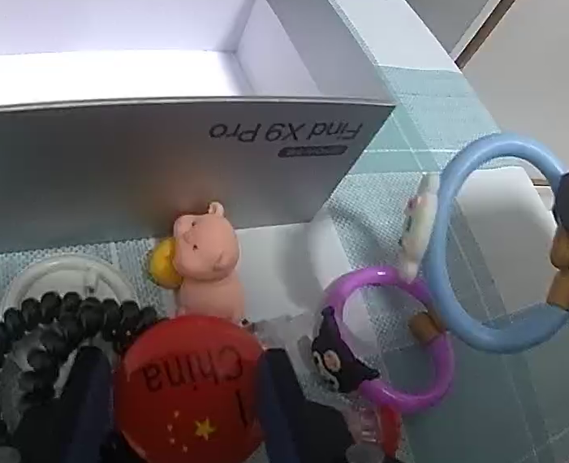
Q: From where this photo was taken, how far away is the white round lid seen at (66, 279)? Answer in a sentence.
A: In camera coordinates, the white round lid seen at (66, 279) has a depth of 0.138 m.
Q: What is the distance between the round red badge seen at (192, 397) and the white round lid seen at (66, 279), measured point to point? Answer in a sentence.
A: Measured point to point, the round red badge seen at (192, 397) and the white round lid seen at (66, 279) are 0.056 m apart.
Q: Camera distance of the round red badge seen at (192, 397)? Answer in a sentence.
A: The photo places the round red badge seen at (192, 397) at a depth of 0.113 m.
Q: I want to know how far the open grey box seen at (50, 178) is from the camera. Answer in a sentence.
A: The range from the camera to the open grey box seen at (50, 178) is 0.115 m.
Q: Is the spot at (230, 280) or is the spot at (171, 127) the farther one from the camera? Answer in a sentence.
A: Of the two, the spot at (230, 280) and the spot at (171, 127), the farther is the spot at (230, 280).
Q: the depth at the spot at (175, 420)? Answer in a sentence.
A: The range from the camera to the spot at (175, 420) is 0.111 m.
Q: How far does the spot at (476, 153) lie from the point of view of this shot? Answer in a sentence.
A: The distance between the lens and the spot at (476, 153) is 0.127 m.
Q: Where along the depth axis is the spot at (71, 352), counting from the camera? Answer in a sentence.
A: Measured from the camera, the spot at (71, 352) is 0.118 m away.
